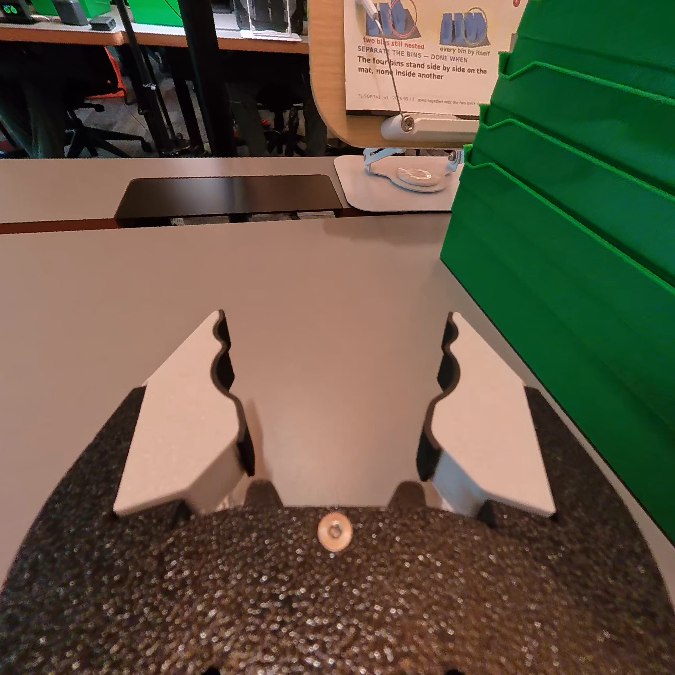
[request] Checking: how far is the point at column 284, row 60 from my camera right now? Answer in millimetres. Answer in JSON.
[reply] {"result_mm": 1202}
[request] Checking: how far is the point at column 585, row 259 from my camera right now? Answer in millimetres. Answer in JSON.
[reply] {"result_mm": 163}
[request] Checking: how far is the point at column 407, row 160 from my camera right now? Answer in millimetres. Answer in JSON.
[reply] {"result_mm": 443}
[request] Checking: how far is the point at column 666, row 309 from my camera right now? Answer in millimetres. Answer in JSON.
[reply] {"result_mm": 133}
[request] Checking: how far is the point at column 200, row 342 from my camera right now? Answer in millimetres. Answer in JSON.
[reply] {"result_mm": 105}
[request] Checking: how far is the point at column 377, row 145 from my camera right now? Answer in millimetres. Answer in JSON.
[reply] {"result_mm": 261}
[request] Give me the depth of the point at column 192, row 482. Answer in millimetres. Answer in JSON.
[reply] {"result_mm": 61}
